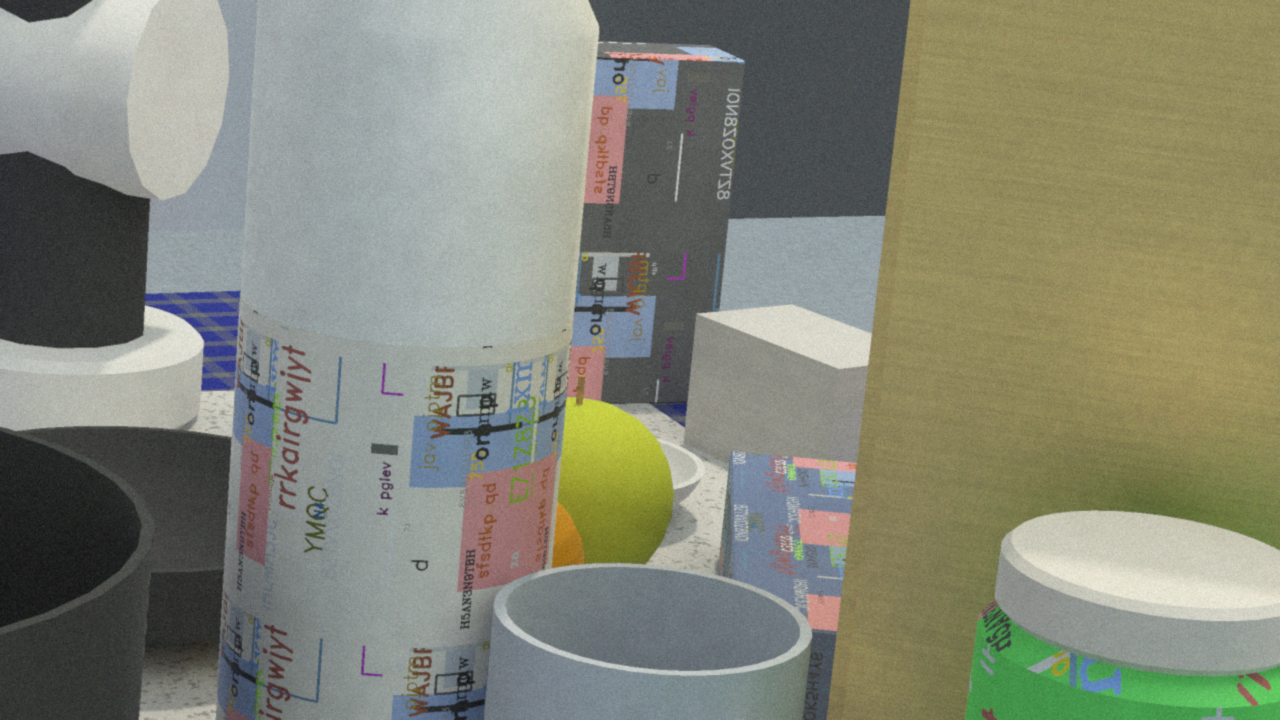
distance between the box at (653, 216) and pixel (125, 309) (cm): 24
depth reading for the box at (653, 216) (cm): 124
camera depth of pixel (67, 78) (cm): 109
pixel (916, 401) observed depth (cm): 69
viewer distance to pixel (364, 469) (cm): 72
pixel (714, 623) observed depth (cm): 76
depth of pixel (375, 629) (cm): 73
